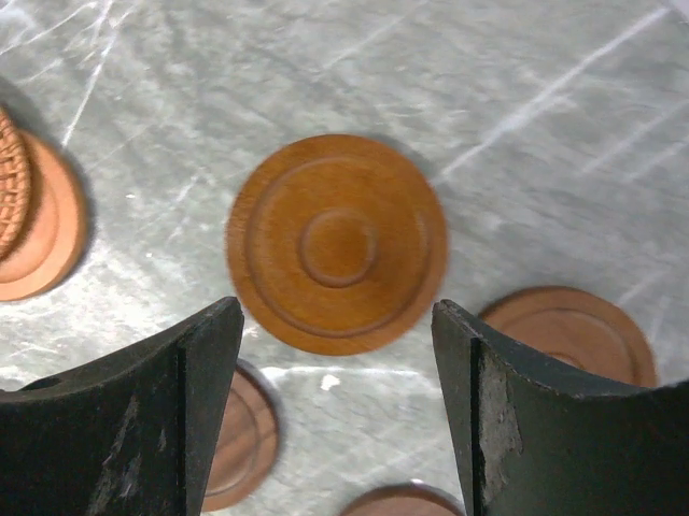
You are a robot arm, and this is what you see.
- How far forward until the jaws are level with the dark brown coaster at 338,233? A rough figure will do.
- 60 mm.
- How far do I need to slide sideways to line up with the dark brown coaster at 338,233? A rough figure will do.
- Left: 4 mm.
